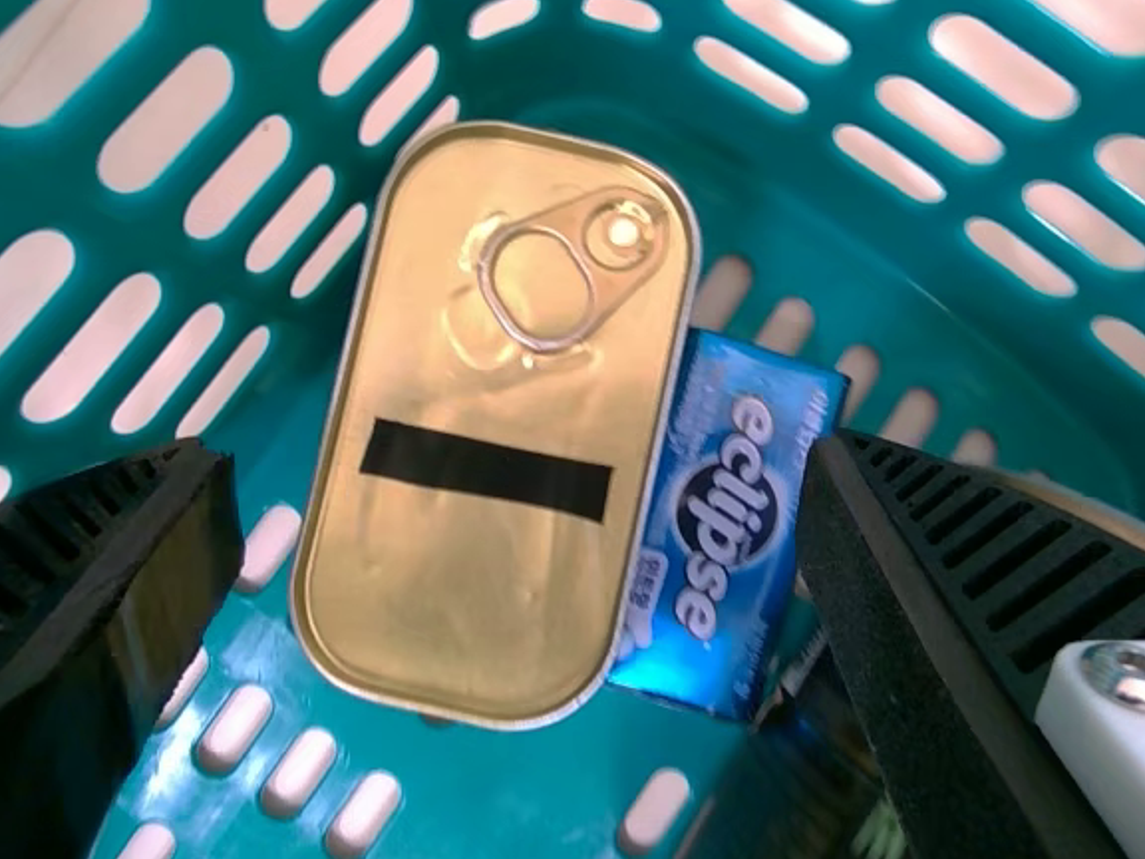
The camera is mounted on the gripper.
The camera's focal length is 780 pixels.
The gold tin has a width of 2.2 inches.
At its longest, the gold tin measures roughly 4.0 inches.
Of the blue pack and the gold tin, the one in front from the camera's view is the gold tin.
